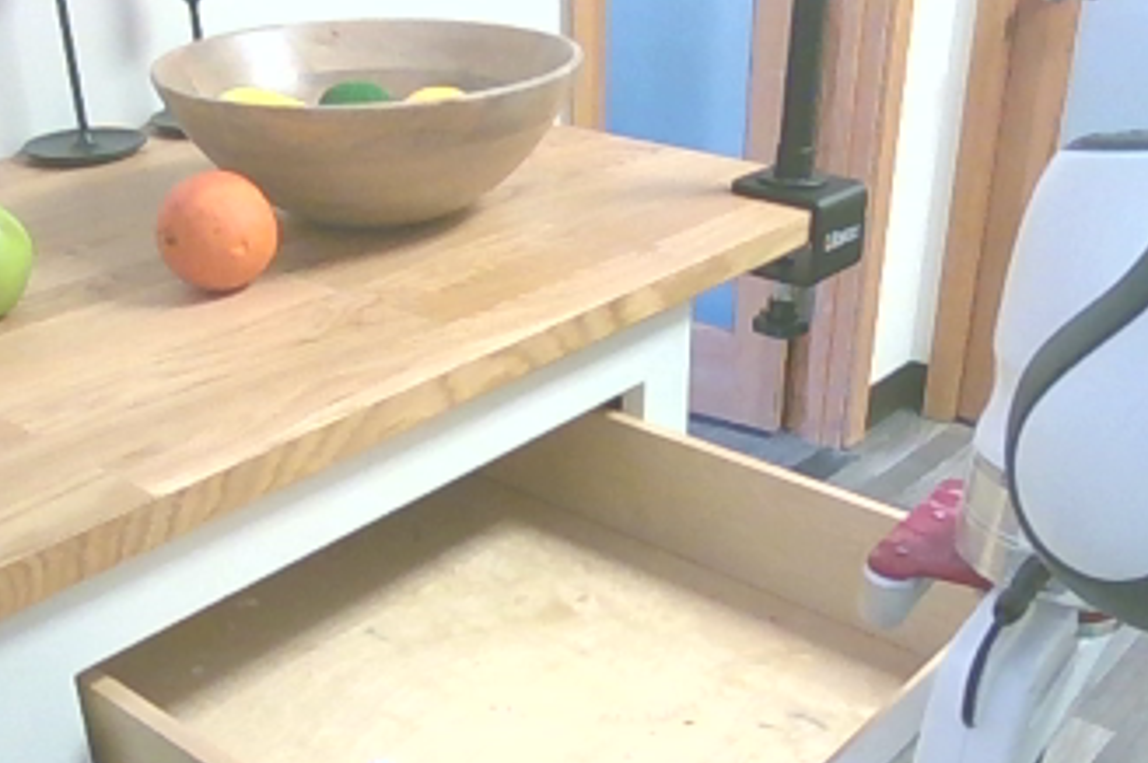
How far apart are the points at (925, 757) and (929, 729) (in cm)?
1.2
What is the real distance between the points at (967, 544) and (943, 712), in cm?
7.8
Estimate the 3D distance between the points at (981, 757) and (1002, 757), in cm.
1.1
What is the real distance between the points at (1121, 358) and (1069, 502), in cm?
4.5
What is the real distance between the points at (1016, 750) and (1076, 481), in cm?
16.5
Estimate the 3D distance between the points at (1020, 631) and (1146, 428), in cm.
14.6
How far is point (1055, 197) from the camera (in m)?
0.496
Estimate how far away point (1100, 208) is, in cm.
48.2
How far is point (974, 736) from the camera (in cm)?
51.1
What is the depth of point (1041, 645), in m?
0.517
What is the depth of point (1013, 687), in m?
0.503
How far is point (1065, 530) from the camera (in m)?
0.417
